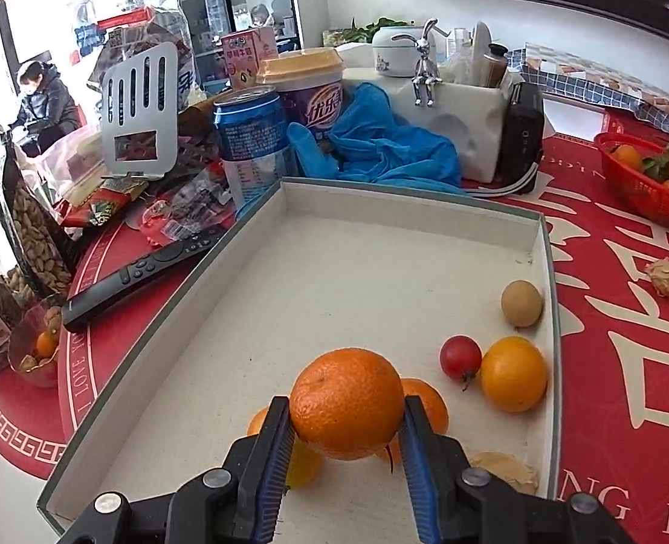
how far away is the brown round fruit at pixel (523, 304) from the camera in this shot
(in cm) roughly 19.0 cm
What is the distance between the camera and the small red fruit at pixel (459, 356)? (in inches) roughly 6.7 in
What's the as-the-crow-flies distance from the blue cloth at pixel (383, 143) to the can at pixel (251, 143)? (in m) roughly 0.108 m
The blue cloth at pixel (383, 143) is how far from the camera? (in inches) roughly 11.8 in
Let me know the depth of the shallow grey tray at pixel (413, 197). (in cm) roughly 26.8 cm
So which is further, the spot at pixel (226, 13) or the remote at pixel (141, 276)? the spot at pixel (226, 13)
